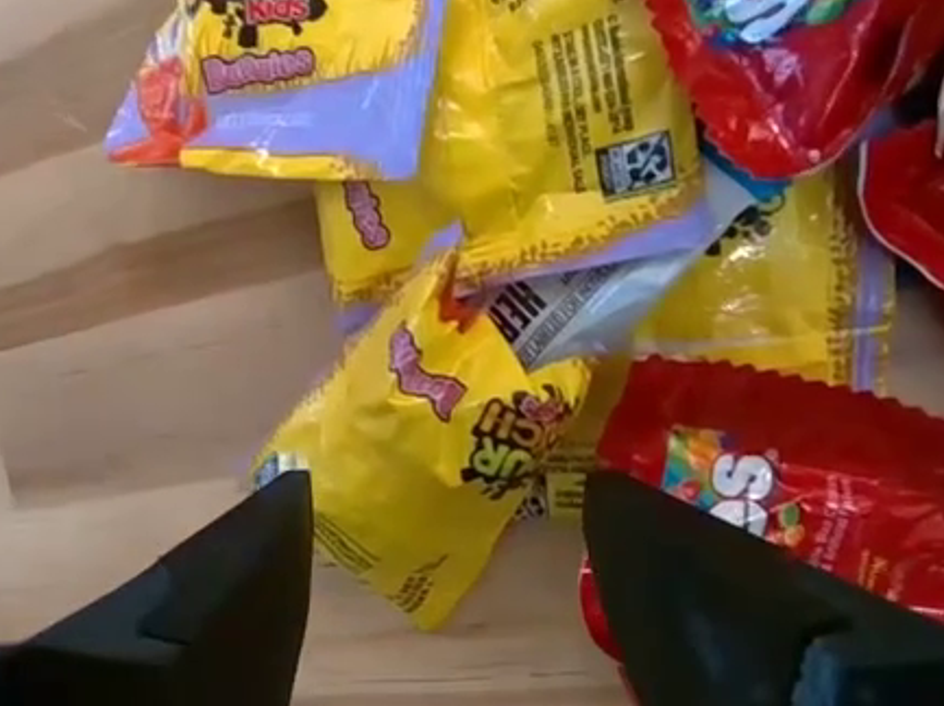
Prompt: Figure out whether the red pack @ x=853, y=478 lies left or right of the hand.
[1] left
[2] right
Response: 2

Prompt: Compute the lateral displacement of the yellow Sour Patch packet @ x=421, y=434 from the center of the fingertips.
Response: left 0.6 cm

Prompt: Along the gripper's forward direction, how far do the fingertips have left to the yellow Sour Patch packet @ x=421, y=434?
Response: 1.6 cm

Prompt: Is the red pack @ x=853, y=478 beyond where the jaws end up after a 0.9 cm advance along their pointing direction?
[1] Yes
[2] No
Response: 1

